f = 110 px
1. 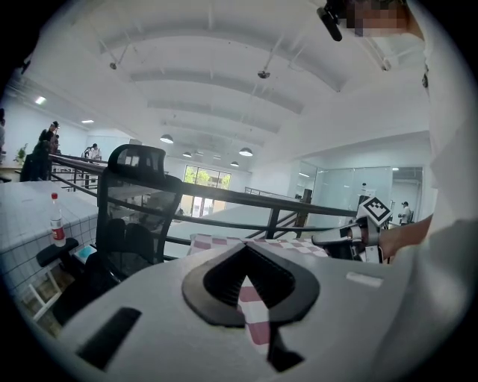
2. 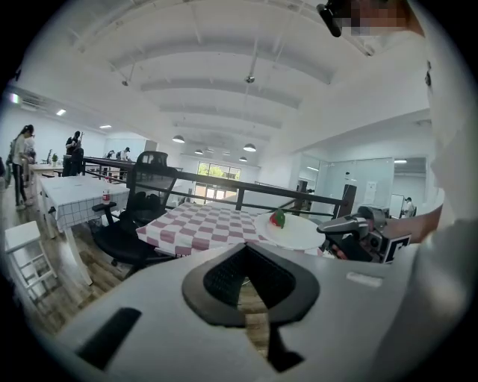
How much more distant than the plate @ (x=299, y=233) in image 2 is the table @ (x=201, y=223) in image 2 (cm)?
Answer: approximately 49 cm
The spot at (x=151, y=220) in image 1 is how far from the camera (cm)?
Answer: approximately 48 cm
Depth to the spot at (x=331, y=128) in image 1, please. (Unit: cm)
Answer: approximately 202 cm
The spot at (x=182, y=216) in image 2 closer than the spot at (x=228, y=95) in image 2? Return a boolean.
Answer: true
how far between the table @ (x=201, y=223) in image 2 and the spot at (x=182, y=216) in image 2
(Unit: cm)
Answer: approximately 16 cm
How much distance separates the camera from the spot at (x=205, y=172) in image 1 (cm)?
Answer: approximately 542 cm
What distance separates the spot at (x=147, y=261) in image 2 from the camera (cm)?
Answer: approximately 85 cm
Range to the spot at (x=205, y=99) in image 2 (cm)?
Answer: approximately 343 cm
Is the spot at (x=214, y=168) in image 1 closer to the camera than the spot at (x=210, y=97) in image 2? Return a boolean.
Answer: false
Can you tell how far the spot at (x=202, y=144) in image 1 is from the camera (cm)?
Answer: approximately 510 cm
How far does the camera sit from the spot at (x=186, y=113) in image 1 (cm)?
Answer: approximately 361 cm
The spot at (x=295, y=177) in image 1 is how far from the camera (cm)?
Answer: approximately 376 cm
